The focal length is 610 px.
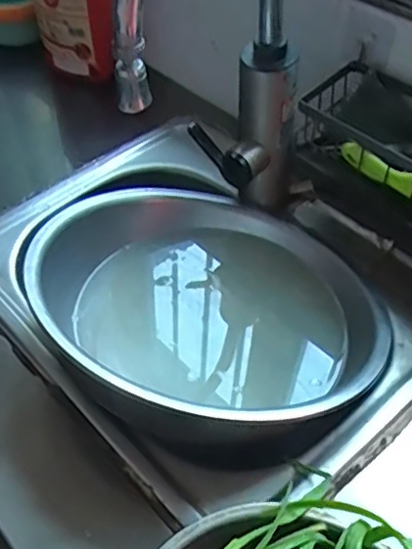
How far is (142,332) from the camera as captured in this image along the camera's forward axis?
25.01 inches

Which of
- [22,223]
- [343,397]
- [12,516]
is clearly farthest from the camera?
[22,223]

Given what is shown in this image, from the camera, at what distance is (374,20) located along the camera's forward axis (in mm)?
659

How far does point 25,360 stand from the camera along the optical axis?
0.607 meters

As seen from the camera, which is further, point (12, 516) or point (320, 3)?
point (320, 3)

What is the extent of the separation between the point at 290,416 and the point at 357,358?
5.11 inches

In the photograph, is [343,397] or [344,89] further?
[344,89]

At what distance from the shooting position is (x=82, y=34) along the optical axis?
2.848 feet

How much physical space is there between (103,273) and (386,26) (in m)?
0.387

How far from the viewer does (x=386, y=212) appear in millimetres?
648

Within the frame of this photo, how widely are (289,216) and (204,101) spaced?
0.262 metres

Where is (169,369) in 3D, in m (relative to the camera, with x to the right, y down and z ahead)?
(-0.037, 0.096, 0.611)

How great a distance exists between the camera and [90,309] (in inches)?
25.41

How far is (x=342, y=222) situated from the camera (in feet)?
2.382

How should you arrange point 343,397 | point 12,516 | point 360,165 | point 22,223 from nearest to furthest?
point 343,397
point 12,516
point 360,165
point 22,223

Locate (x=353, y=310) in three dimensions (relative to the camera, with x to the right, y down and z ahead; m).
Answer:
(0.148, 0.038, 0.631)

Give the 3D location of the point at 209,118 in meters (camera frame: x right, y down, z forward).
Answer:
(0.004, -0.224, 0.902)

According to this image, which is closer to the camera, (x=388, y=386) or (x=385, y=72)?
(x=388, y=386)

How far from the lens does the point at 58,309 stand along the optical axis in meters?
0.642

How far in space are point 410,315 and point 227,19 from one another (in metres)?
0.451

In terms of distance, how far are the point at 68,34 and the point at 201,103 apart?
213 mm

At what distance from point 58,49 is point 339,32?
1.376 feet

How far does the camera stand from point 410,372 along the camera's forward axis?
23.16 inches
